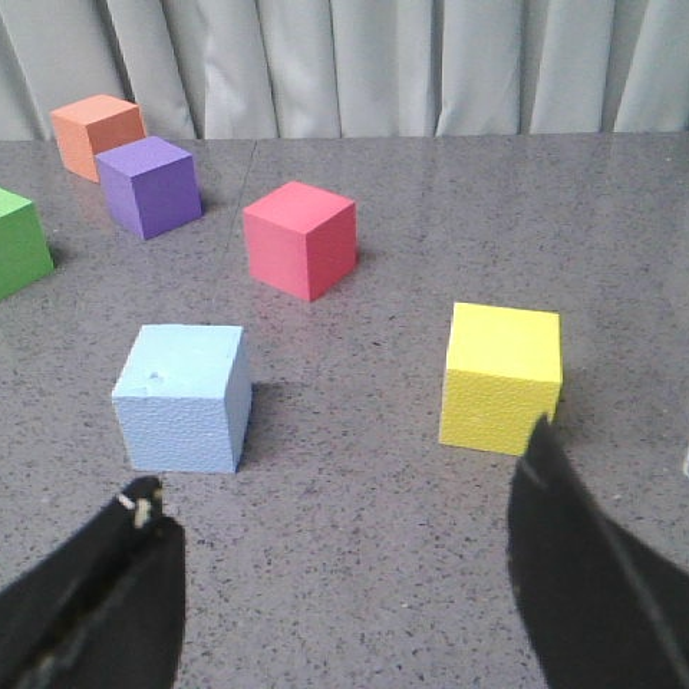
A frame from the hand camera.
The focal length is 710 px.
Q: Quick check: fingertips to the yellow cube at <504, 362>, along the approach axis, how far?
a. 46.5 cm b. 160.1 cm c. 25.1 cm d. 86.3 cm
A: c
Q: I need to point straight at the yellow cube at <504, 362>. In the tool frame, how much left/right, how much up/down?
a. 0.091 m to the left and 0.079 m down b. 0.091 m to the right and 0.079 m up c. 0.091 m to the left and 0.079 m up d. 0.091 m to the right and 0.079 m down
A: d
